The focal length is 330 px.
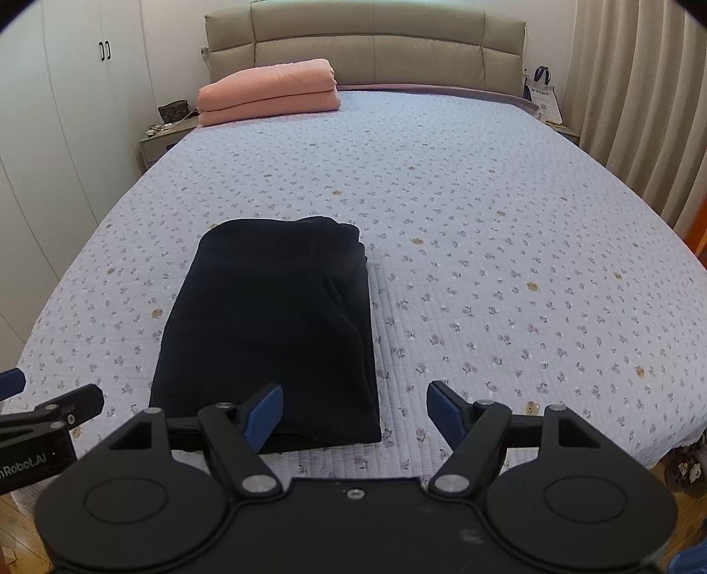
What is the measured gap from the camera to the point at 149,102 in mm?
1567

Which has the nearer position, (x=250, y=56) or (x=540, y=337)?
(x=540, y=337)

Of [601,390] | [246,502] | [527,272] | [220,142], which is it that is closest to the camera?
[246,502]

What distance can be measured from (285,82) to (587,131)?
1.87 m

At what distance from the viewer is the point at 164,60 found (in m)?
1.43

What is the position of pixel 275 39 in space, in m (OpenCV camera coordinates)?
(-0.472, -1.540, 1.354)

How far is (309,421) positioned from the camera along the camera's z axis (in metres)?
0.31

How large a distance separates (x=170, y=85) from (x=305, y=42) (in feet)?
3.31

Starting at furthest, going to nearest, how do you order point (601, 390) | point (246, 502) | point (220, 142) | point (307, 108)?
1. point (307, 108)
2. point (220, 142)
3. point (601, 390)
4. point (246, 502)

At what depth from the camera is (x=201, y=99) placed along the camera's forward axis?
107.8cm

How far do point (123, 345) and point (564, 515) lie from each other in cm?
52.8

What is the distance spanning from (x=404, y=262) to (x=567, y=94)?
239.5cm

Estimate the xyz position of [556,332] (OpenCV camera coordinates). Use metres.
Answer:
(0.297, 0.032, 0.432)

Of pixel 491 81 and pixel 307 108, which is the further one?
pixel 491 81

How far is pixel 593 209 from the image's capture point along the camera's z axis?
27.61 inches

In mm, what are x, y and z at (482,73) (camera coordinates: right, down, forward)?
(749, -1439, 1518)

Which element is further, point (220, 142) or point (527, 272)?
point (220, 142)

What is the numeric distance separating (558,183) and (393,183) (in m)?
0.52

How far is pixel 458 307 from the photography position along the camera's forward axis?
46.0 centimetres

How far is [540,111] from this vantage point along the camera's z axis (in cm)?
161.1

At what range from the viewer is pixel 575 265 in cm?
53.5

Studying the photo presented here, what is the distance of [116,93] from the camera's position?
1.22m

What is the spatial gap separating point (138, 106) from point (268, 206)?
184.9 cm
